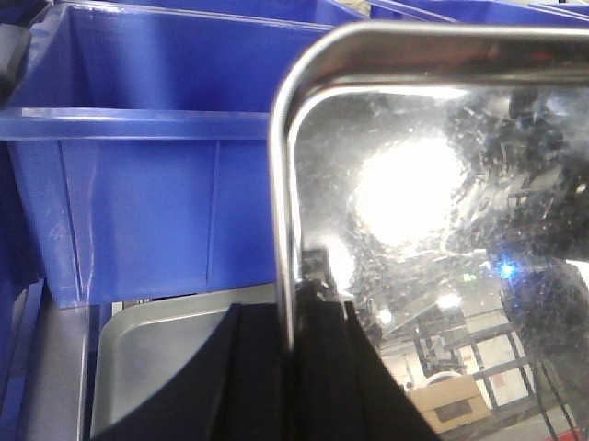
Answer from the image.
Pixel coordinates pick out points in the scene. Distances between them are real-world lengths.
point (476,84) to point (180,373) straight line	13 cm
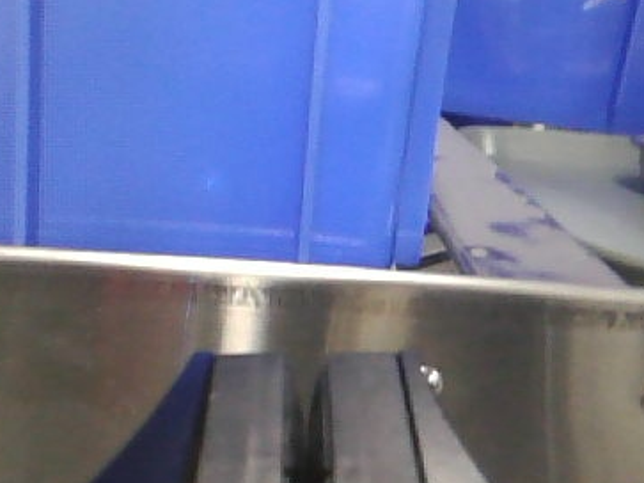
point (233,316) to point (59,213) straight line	5 cm
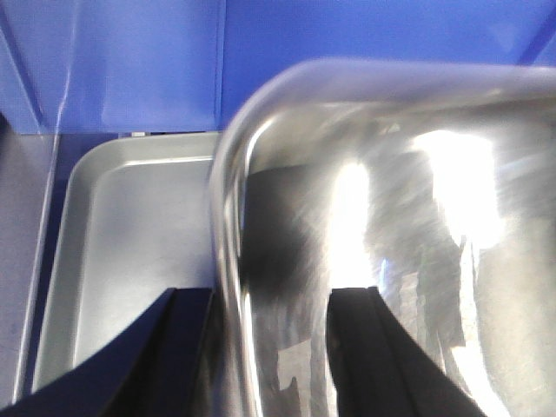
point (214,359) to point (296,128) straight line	11 cm
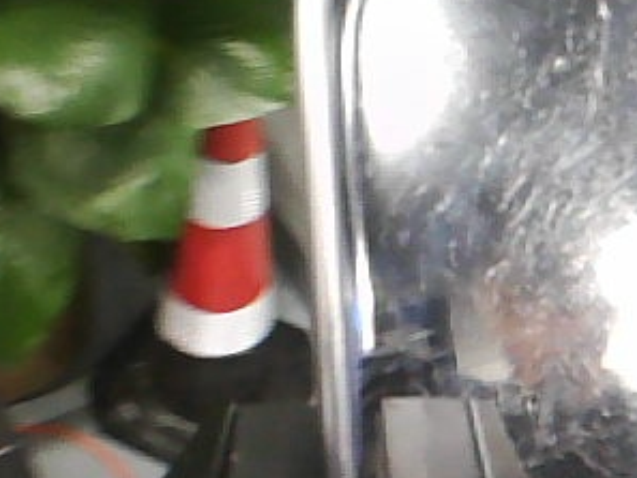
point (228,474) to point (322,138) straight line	4 cm
